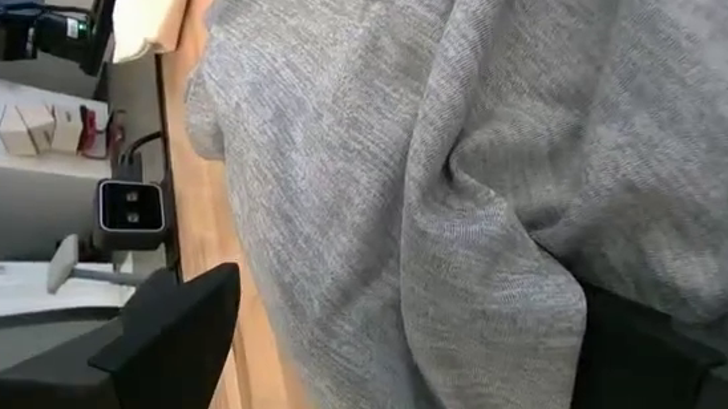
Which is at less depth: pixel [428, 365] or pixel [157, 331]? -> Pixel [157, 331].
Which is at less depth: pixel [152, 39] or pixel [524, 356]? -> Pixel [524, 356].
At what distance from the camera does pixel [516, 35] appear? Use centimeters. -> ~9.2 cm.
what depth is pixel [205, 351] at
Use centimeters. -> ~8.4 cm.
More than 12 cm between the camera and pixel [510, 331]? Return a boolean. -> False
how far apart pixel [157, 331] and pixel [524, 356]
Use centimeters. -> ~6.9 cm.
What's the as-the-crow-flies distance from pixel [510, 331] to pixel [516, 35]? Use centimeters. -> ~6.1 cm.
